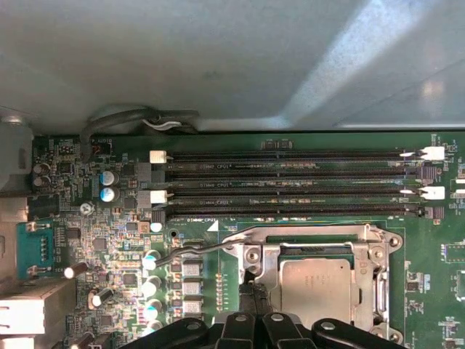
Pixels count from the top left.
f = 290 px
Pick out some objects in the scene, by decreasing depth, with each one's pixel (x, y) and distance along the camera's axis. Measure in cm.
- green motherboard: [136, 195], 16.5 cm
- silver cylindrical capacitor: [44, 181], 16.3 cm
- silver cylindrical capacitor: [43, 169], 16.3 cm
- black memory slot: [272, 199], 16.2 cm
- silver cylindrical capacitor: [152, 326], 16.2 cm
- black memory slot: [360, 190], 16.1 cm
- black memory slot: [380, 209], 16.1 cm
- black memory slot: [394, 155], 16.0 cm
- black memory slot: [397, 171], 15.9 cm
- silver cylindrical capacitor: [104, 295], 15.8 cm
- silver cylindrical capacitor: [153, 308], 15.7 cm
- silver cylindrical capacitor: [108, 194], 15.7 cm
- silver cylindrical capacitor: [107, 177], 15.7 cm
- silver cylindrical capacitor: [150, 287], 15.7 cm
- silver cylindrical capacitor: [149, 260], 15.6 cm
- silver cylindrical capacitor: [71, 272], 15.4 cm
- black cable: [115, 119], 11.9 cm

